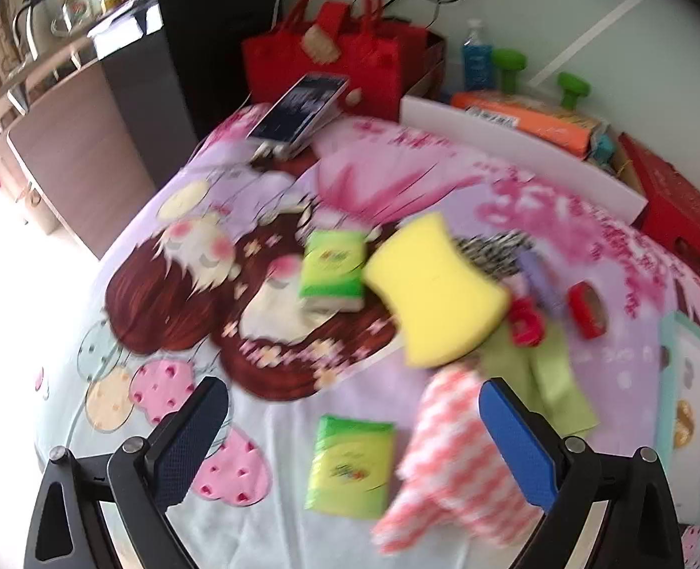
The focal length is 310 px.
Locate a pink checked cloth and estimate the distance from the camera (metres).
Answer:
(453, 460), 0.143 metres

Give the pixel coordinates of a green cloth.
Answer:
(548, 380)

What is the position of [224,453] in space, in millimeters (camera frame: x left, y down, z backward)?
(91, 120, -183)

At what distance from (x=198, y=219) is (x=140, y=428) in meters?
0.20

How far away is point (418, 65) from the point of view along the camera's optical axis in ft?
1.34

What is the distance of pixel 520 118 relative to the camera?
0.36 metres

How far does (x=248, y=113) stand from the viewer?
41.6 cm

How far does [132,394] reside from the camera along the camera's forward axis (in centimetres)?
19.8

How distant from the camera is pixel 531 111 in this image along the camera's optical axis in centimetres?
34.4

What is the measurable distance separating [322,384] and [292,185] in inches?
8.43

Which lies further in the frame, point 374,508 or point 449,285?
point 449,285

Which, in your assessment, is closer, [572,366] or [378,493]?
[378,493]

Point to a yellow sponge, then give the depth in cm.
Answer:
[435, 292], 19.4 cm

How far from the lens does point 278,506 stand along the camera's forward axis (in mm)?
164

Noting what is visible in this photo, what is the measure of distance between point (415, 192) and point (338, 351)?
7.54 inches

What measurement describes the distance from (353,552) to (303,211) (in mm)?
295

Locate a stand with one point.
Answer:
[317,129]

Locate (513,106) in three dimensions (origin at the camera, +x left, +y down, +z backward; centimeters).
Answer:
(-25.2, -27.8, -36.8)

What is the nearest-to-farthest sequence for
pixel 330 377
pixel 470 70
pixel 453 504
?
1. pixel 453 504
2. pixel 330 377
3. pixel 470 70

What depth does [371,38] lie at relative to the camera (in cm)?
34.2

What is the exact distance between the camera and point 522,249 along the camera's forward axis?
0.684 ft
